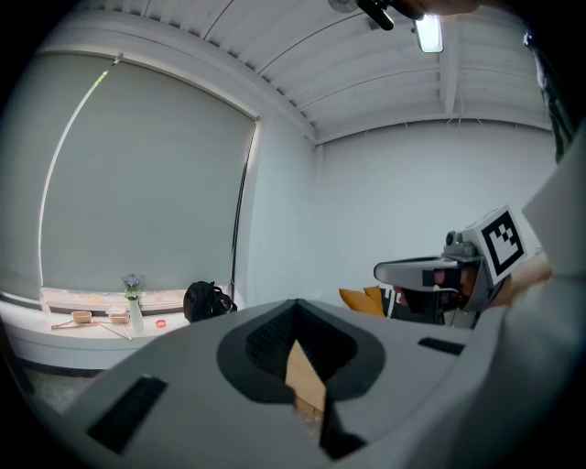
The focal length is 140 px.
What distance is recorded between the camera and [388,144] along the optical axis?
1449mm

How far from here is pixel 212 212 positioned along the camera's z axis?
3.929 ft

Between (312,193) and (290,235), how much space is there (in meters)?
0.804

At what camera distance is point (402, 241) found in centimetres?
132.1

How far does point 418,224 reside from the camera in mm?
1223

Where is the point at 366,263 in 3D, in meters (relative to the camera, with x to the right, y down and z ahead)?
(0.888, 0.366, 1.545)

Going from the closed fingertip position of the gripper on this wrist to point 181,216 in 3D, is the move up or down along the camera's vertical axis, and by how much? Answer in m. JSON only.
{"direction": "up", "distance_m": 0.193}

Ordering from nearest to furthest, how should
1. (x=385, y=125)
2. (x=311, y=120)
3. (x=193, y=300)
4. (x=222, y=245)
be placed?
(x=193, y=300) → (x=222, y=245) → (x=385, y=125) → (x=311, y=120)

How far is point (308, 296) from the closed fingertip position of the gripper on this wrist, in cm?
209.6

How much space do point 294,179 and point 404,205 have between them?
1.383m

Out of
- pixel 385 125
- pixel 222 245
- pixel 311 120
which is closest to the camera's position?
pixel 222 245

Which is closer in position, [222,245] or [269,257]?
[222,245]

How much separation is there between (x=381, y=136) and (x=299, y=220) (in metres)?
1.677

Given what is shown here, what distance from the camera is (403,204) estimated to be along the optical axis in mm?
1343

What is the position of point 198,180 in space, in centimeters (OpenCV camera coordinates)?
(-85.4, -47.1, 106.0)

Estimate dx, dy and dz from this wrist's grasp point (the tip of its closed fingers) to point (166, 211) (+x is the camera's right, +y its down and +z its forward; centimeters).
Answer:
(-102.7, -23.1, 76.4)

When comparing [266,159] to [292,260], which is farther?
[292,260]

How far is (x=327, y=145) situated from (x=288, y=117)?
80.3 cm

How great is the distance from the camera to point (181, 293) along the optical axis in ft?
3.425

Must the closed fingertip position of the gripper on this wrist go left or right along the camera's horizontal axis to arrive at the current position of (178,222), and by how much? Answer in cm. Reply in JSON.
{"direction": "left", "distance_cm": 96.7}

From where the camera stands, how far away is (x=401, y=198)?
4.450ft

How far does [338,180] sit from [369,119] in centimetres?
100.9

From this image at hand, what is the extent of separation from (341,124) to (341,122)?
0.139 feet

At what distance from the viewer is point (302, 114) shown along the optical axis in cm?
169.7

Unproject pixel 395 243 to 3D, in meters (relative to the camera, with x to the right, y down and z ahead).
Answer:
(1.157, 0.114, 1.369)

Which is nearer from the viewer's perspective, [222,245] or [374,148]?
[222,245]

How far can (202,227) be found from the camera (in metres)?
1.129
